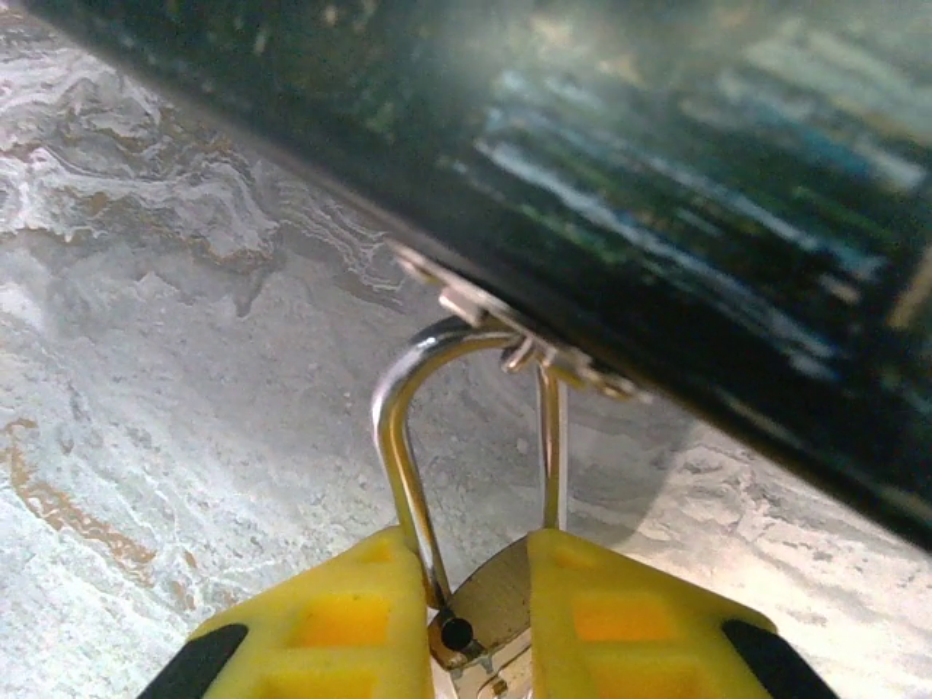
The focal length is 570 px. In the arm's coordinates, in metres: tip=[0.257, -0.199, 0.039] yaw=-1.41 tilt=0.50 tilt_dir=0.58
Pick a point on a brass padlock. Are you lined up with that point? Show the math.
Brass padlock: pixel (507, 600)
Spot straight below the gripper: (484, 560)
Offset right in the picture ≈ 0.004 m
Offset up in the picture ≈ -0.006 m
Picture right, in the arm's axes = (cos(yaw), sin(yaw)) = (cos(-1.41), sin(-1.41)) = (0.160, -0.987)
Picture up, in the arm's axes = (-sin(yaw), cos(yaw)) = (0.987, 0.160)
Move = offset right × picture right + offset up × picture up = 0.004 × (0.160, -0.987) + (-0.006) × (0.987, 0.160) = (-0.005, -0.005) m
Target = tip + move = (0.257, -0.199) + (-0.005, -0.005) = (0.252, -0.204) m
Length of the move = √((-0.005)² + (-0.005)²) = 0.007 m
Lined up (within 0.02 m)? 0.007 < 0.02, so yes
